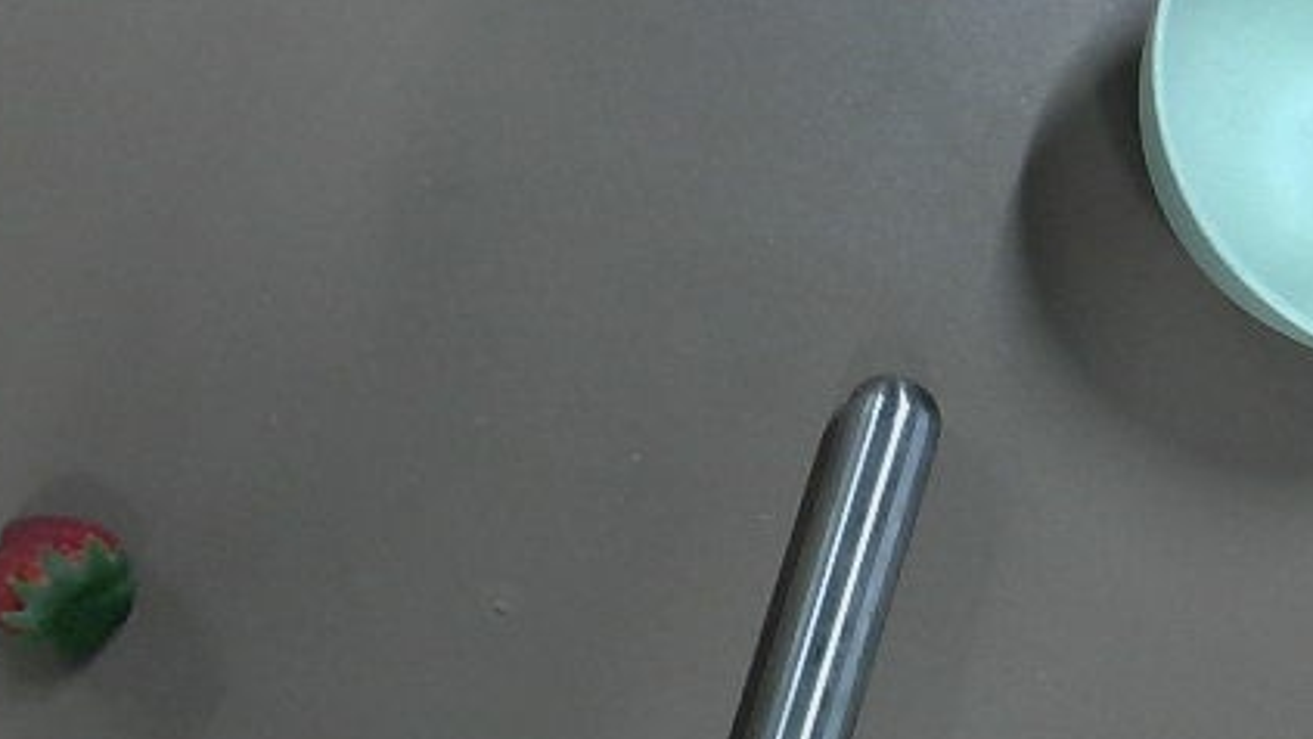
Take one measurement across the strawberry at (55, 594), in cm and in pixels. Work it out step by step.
Actual span ≈ 2.8 cm
Endpoints: (36, 639), (86, 522)
Apparent span = √((86 − 36)² + (639 − 522)²) = 127 px
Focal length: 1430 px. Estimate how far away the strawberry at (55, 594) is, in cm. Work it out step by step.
Depth = focal length × actual span / apparent span = 1430 × 2.8 / 127 = 31.5 cm
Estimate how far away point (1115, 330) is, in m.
0.368
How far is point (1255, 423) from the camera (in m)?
0.367
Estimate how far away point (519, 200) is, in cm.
36.6
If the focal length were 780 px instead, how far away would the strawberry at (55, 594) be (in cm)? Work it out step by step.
Depth = focal length × actual span / apparent span = 780 × 2.8 / 127 = 17.2 cm
